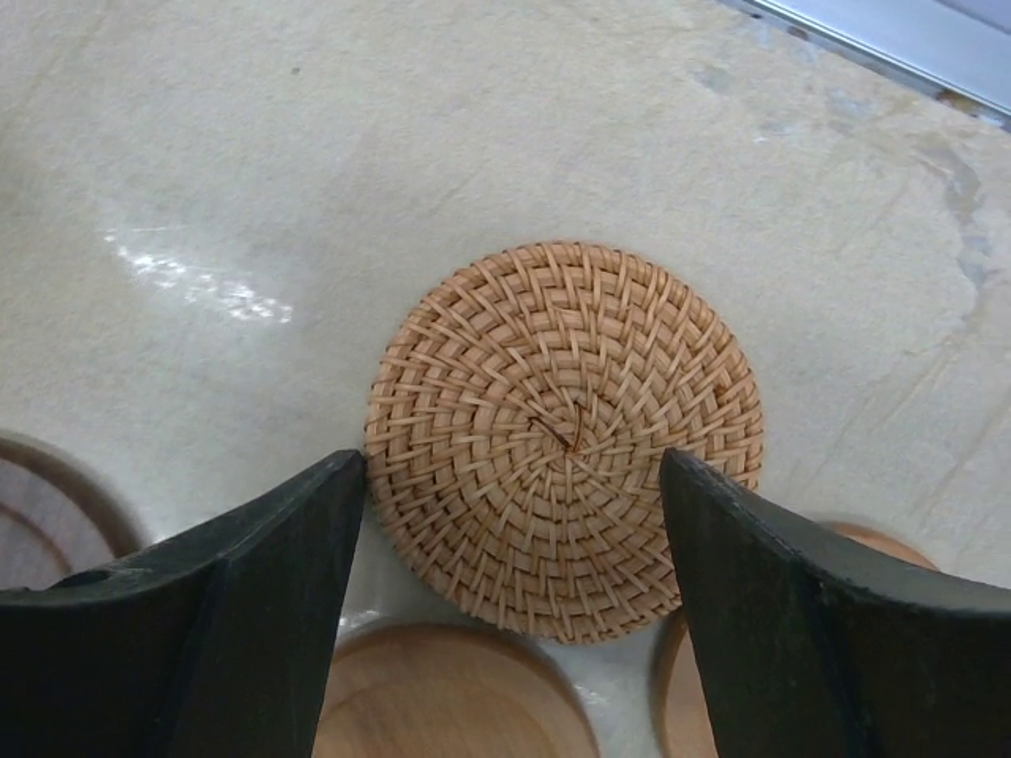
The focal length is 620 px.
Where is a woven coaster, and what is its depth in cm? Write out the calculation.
Pixel: (534, 387)
Edges: (453, 601), (663, 271)
Size in the image = sqrt((663 - 453)^2 + (601 - 271)^2) = 391 px
Physical size ≈ 9.7 cm
Depth = focal length * physical size / size in the image = 620 * 9.7 / 391 = 15.4 cm
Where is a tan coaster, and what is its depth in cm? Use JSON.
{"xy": [413, 690], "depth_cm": 15.2}
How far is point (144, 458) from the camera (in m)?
0.148
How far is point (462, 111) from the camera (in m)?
0.151
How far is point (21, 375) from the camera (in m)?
0.145
